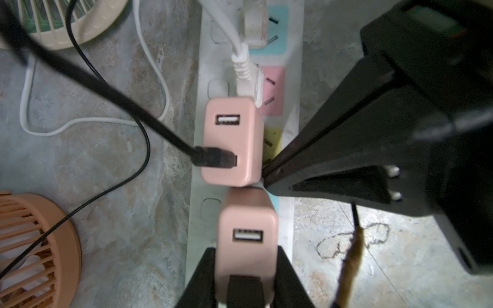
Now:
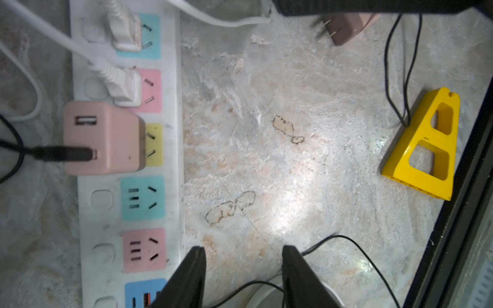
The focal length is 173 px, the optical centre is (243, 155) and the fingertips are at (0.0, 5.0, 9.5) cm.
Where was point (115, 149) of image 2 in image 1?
[252, 156]
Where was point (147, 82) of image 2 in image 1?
[268, 80]
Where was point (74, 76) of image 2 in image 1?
[200, 79]
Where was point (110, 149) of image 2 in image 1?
[250, 156]
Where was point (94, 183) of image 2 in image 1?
[207, 190]
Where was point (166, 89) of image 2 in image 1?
[289, 88]
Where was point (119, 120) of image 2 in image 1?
[257, 121]
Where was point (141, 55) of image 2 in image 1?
[265, 51]
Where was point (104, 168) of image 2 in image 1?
[243, 178]
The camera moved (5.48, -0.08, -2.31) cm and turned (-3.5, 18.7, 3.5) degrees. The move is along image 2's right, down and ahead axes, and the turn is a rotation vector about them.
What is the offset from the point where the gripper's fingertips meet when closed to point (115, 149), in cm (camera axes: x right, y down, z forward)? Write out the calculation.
Match in image 1: (252, 156)
Lens distortion: small
Corrected for the turn = (252, 156) rotated by (3.5, -18.7, -3.5) degrees = (194, 146)
Disparity in x = 194 - 115 = 79 px
Pixels from centre = 194 - 243 = -49 px
Depth = (focal length · move right - pixels from centre · move ahead) / disparity = (173 · 5.48 - (-49) · (-2.31)) / 79 = (948.04 - 113.19) / 79 = 834.85 / 79 = 10.6 cm
Right of the camera = (x - centre x) · depth / focal length = (115 - 243) · 10.6 / 173 = -7.8 cm
Down from the camera = (y - centre y) · depth / focal length = (149 - 155) · 10.6 / 173 = -0.4 cm
From the fingertips = (right, down, depth) - fingertips = (-7.8, -0.4, 10.6) - (0.0, 5.0, 9.5) = (-7.8, -5.4, 1.1) cm
Between the fingers? no
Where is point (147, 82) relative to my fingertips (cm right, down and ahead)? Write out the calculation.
Match in image 1: (268, 80)
Lens distortion: small
Corrected for the turn = (268, 80) rotated by (3.5, -18.7, -3.5) degrees = (206, 66)
Disparity in x = 206 - 147 = 59 px
Pixels from centre = 206 - 243 = -37 px
Depth = (focal length · move right - pixels from centre · move ahead) / disparity = (173 · 5.48 - (-37) · (-2.31)) / 59 = (948.04 - 85.47) / 59 = 862.57 / 59 = 14.6 cm
Right of the camera ≈ -8.2 cm
Down from the camera ≈ -5.9 cm
From the fingertips = (right, down, depth) - fingertips = (-8.2, -5.9, 14.6) - (0.0, 5.0, 9.5) = (-8.2, -10.9, 5.1) cm
Between the fingers? no
